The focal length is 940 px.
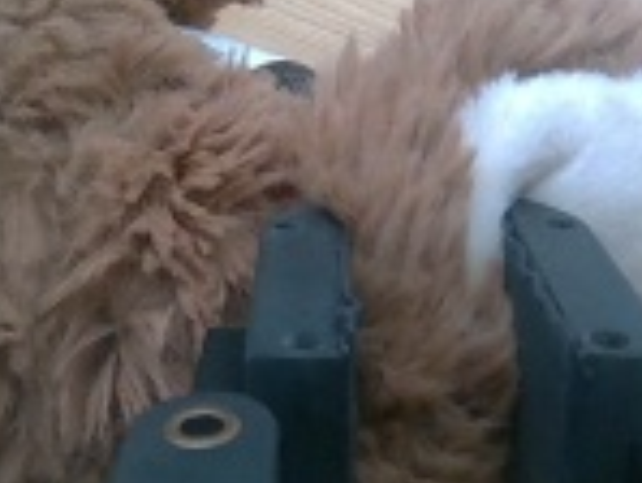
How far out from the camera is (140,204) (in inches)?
3.69

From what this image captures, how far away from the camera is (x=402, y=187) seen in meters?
0.094

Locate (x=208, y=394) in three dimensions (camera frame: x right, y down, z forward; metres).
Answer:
(-0.009, 0.012, 0.073)

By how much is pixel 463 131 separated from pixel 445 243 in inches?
0.48

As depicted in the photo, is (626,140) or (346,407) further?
(626,140)

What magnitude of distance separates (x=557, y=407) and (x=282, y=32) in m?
0.200

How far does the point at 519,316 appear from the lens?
0.290 ft

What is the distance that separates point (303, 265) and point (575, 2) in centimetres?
4.8

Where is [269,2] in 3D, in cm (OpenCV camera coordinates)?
(-1.5, -7.0, 27.3)

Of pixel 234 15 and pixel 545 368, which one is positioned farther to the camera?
pixel 234 15

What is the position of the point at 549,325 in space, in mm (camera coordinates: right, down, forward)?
(19, 7, 79)

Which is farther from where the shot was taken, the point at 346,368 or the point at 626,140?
the point at 626,140

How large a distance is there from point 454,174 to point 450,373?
20 millimetres

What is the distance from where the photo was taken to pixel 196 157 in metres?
0.097

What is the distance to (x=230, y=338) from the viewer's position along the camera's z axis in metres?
0.087

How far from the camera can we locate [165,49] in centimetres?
10.6

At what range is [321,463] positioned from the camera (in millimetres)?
75

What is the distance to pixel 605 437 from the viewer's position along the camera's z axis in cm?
7.5

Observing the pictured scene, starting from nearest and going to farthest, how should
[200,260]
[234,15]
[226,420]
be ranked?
[226,420], [200,260], [234,15]

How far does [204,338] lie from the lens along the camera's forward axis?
0.088 m

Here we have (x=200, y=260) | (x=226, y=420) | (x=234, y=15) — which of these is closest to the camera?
(x=226, y=420)

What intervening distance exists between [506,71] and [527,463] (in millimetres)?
42
